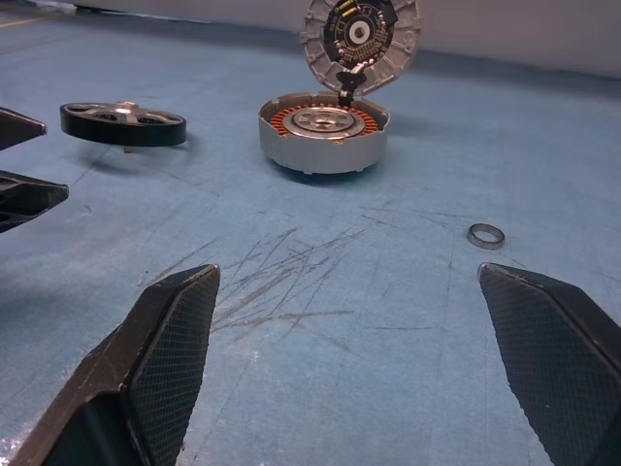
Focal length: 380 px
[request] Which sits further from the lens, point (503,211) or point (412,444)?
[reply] Point (503,211)
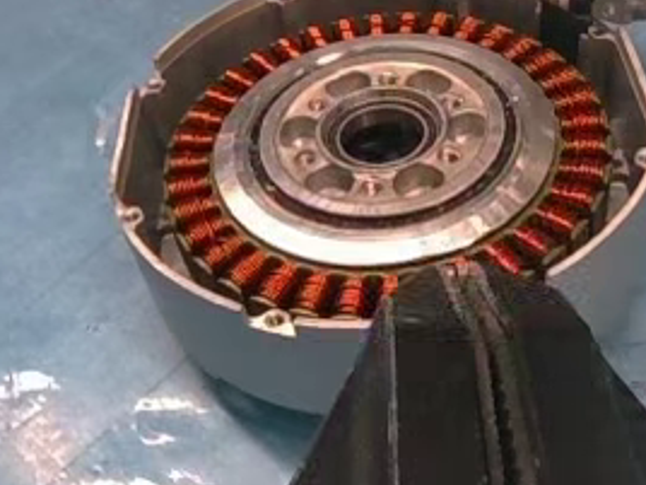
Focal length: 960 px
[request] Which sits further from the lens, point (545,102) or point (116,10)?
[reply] Point (116,10)
